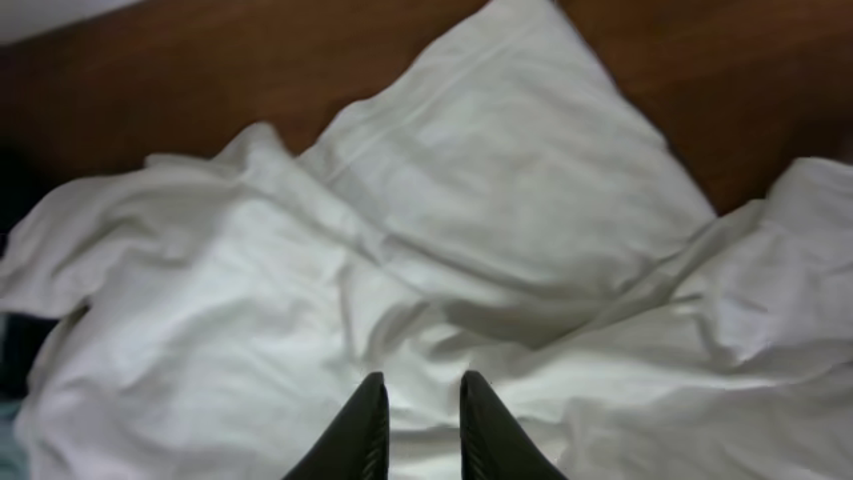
Query: What's the range from the camera to the white cloth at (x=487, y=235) (inches)? Digits only.
Result: 9.7
Query: Quick one: lateral offset from the jaws to the white cloth (inches)? Digits only. Positive means left.
Result: -1.4
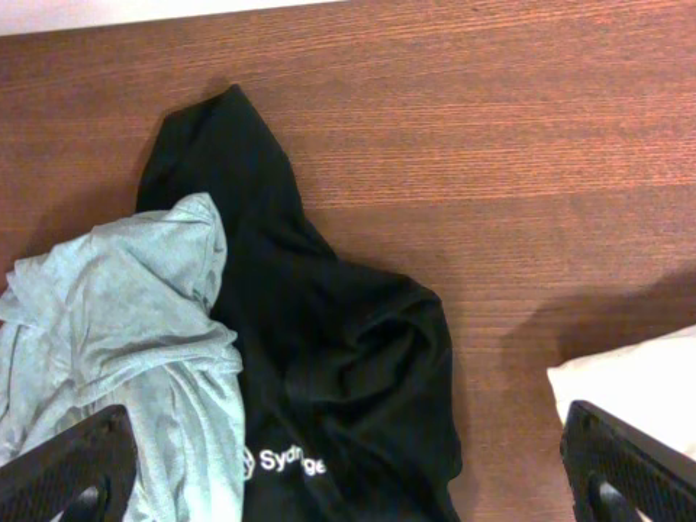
Query: What's the range from the camera to the dark garment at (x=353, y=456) (inches)? Digits only.
Result: 11.4
